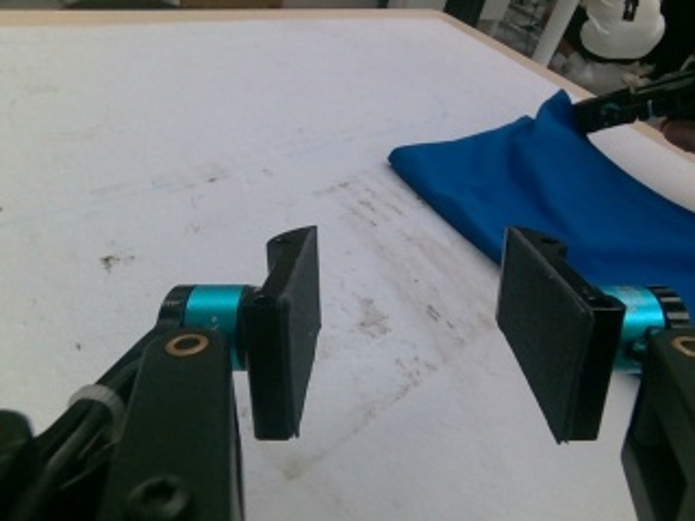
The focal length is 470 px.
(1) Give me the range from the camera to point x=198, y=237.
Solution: I'd say 9.0 inches.
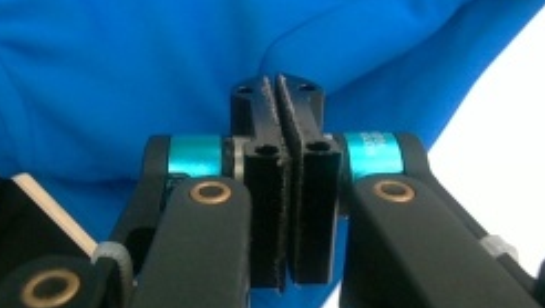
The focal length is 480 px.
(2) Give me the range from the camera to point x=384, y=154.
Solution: I'd say 3.5 inches.
